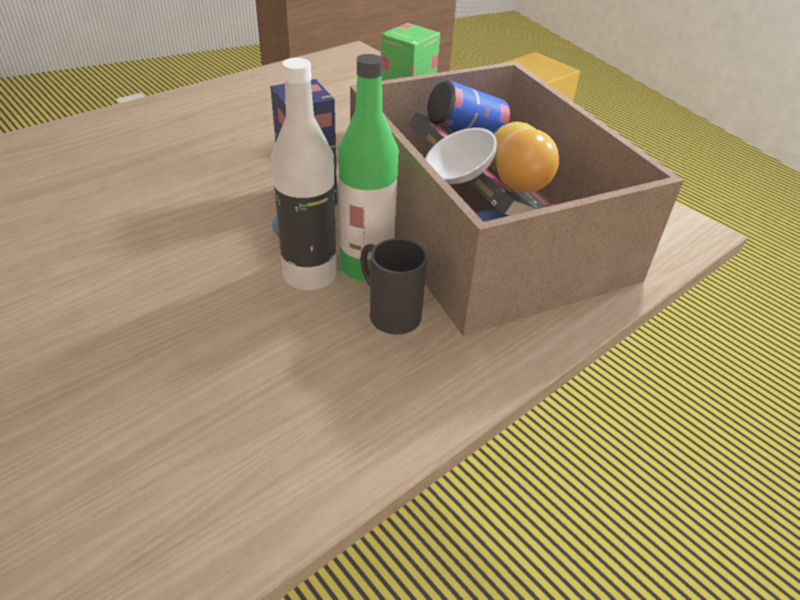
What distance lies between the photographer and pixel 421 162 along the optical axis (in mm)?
824

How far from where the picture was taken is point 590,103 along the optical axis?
350.0 cm

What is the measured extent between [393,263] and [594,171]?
352mm

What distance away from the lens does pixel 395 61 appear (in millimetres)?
1075

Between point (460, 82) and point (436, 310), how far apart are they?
416mm

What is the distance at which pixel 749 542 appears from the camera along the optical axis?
5.339 feet

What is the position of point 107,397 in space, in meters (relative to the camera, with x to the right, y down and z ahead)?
(-0.334, 0.111, 0.735)

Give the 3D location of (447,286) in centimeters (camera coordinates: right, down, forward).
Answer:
(6.2, -1.8, 83.9)

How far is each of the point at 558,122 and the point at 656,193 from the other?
25.1cm

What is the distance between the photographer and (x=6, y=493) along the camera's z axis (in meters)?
0.641

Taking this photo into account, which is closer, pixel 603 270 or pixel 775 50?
pixel 603 270

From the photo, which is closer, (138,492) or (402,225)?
(138,492)

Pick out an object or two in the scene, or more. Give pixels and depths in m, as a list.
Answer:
- bowl (463,154): 0.916 m
- mug (395,288): 0.778 m

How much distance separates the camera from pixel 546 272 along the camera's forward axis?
0.822 metres

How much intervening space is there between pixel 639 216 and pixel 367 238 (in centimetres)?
35.4

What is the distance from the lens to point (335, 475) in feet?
2.209

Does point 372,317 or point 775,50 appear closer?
point 372,317

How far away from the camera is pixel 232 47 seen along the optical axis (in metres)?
3.853
